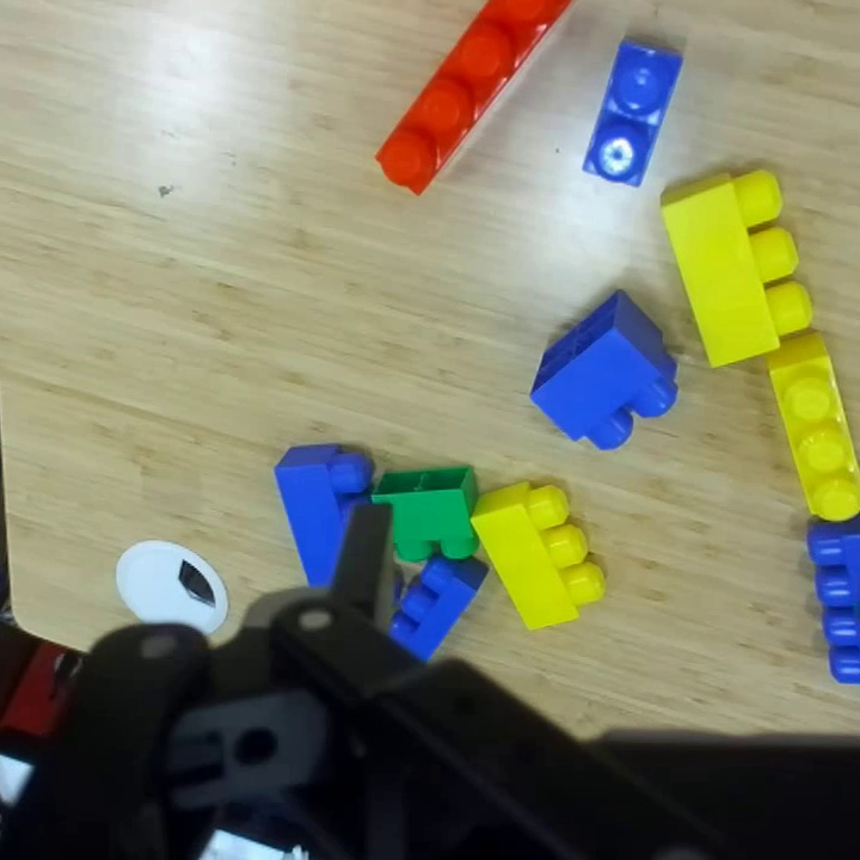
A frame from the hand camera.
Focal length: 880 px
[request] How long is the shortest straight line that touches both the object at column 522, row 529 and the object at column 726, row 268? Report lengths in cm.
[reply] 13.6 cm.
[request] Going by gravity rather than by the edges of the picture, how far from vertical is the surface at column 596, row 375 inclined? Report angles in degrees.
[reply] 86 degrees.
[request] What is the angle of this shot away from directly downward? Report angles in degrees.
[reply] 32 degrees.
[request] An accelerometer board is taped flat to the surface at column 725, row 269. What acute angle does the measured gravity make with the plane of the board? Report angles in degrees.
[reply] 88 degrees.
